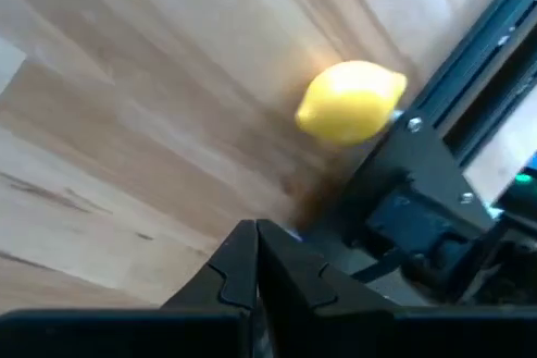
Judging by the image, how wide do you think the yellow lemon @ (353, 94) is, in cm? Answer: 4.6 cm.
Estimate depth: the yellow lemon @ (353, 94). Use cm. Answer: 18.1 cm.
